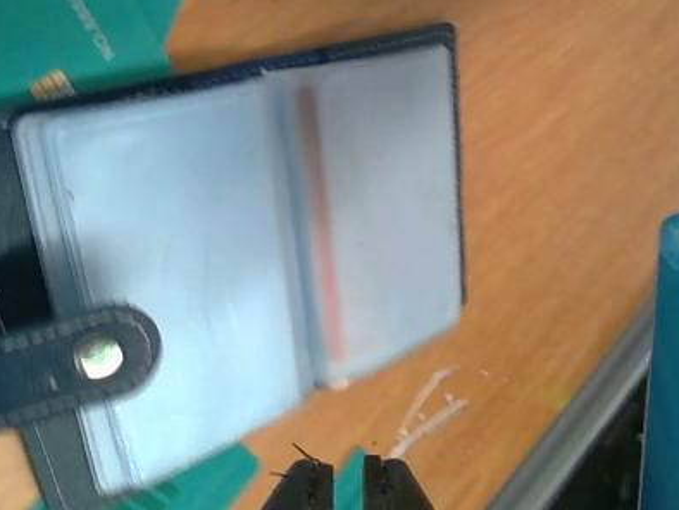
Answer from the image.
Ranking the spot at (597,233) and the spot at (49,342) by depth, the farther comes out as the spot at (597,233).
For the spot at (626,292) versus the spot at (137,169), the deeper object is the spot at (626,292).
Measured from the camera, the spot at (541,471) is 13.3in away.
